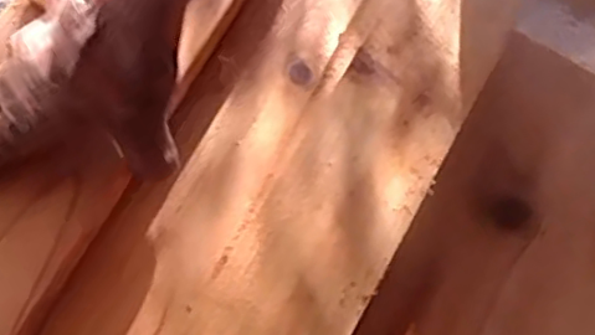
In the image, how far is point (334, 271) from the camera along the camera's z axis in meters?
0.38

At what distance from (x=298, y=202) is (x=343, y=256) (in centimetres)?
3.6

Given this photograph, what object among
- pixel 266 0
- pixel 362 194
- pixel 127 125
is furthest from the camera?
pixel 266 0

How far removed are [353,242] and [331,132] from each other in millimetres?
63

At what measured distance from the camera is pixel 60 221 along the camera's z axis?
37.2cm

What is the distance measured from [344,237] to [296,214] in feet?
0.09

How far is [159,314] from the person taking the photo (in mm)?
390

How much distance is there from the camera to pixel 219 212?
42.0 cm

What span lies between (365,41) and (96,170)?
173 mm

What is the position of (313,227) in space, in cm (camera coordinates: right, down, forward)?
(0.8, 3.2, 38.8)

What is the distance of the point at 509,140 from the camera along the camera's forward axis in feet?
1.58

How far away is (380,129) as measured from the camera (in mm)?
420

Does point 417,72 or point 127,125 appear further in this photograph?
point 417,72

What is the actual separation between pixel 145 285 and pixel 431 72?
0.660 ft

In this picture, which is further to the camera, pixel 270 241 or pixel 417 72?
pixel 417 72

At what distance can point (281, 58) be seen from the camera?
1.533 ft

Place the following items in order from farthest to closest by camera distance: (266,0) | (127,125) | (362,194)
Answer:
(266,0) → (362,194) → (127,125)

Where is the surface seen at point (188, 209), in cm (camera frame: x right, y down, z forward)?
(-6.3, 2.4, 41.7)

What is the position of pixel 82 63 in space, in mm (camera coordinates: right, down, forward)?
(-100, -48, 337)

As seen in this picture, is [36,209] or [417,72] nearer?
[36,209]

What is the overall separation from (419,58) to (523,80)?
92mm

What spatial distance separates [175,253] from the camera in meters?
0.40

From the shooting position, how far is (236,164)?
436mm
